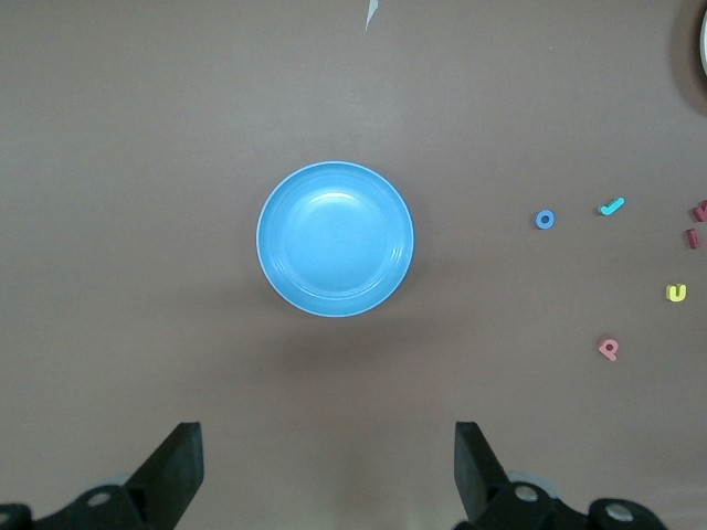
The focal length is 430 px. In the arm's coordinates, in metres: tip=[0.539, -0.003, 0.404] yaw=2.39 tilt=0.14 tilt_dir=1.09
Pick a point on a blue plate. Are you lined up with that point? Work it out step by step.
Blue plate: pixel (335, 225)
Where the gripper would land: (337, 249)
Gap right in the picture ≈ -0.003 m
Gap up in the picture ≈ 0.031 m
Picture right, in the arm's axes = (cos(yaw), sin(yaw)) = (cos(2.39), sin(2.39)) = (-0.731, 0.683)
Picture up, in the arm's axes = (-sin(yaw), cos(yaw)) = (-0.683, -0.731)
Move = gap right * picture right + gap up * picture up = -0.003 * (-0.731, 0.683) + 0.031 * (-0.683, -0.731) = (-0.019, -0.025) m
Goal = tip + move = (0.539, -0.003) + (-0.019, -0.025) = (0.520, -0.028) m
Length of the move = sqrt((-0.019)^2 + (-0.025)^2) = 0.031 m
Lined up (within 0.02 m)? 0.031 >= 0.02, so no
